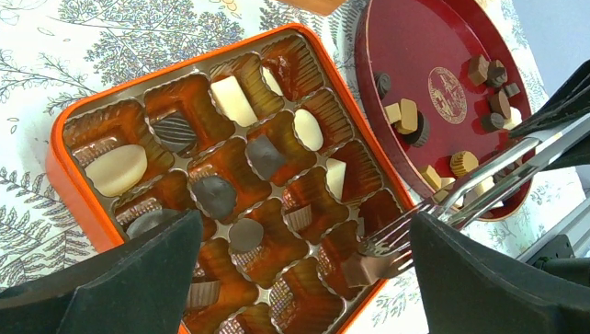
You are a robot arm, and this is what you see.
Report the depth value at the brown chocolate seen at column 364, row 270.
24.1 centimetres
What distance separates the point at column 283, row 115 from the camera?
26.6 centimetres
Figure out whether the point at column 78, row 311 or the point at column 101, row 217 is nearer the camera.
The point at column 78, row 311
What's the camera depth reading for the point at column 231, row 263?
22.7 centimetres
Where along the depth axis is the point at column 450, row 267, counting from the camera?
10.6 centimetres
Distance of the point at column 330, row 144 from the lens?
30.5 centimetres
I need the actual distance from the brown chocolate seen at column 364, row 270 to the point at column 101, row 217, not the on-screen one.
14.9 centimetres
Q: distance between the point at column 78, row 311 and the point at column 450, row 267?
8.8 centimetres
